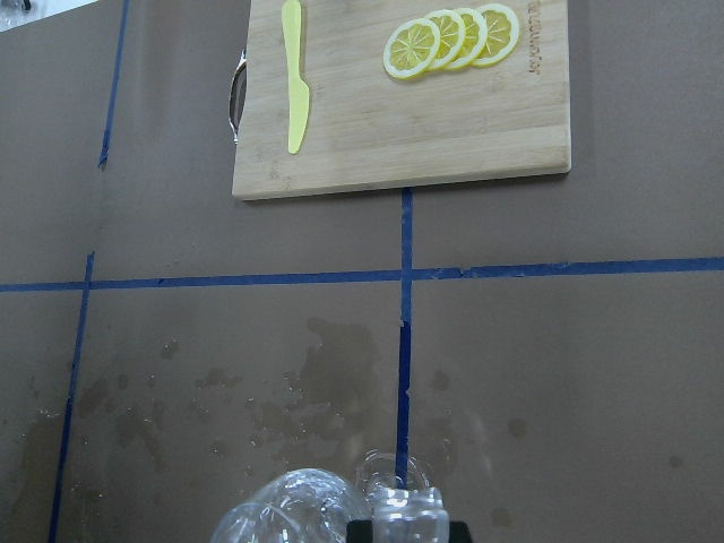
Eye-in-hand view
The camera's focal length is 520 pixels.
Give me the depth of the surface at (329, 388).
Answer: 48.0 centimetres
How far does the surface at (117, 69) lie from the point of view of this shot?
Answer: 68.0 centimetres
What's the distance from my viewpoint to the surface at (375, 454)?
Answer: 45.3 centimetres
